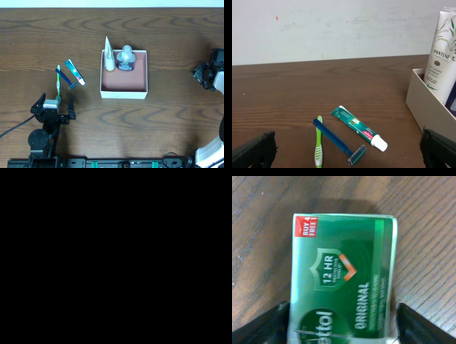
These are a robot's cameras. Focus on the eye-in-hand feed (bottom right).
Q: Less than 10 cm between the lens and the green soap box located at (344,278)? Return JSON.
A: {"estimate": true}
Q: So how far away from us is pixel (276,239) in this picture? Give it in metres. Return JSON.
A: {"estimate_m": 0.109}
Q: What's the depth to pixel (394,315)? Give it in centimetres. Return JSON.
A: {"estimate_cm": 10.3}
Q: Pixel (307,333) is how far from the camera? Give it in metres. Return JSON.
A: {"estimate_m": 0.078}
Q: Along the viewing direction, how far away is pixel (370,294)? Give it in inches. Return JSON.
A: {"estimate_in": 3.0}
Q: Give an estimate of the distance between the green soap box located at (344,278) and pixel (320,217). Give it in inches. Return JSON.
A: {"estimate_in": 1.3}
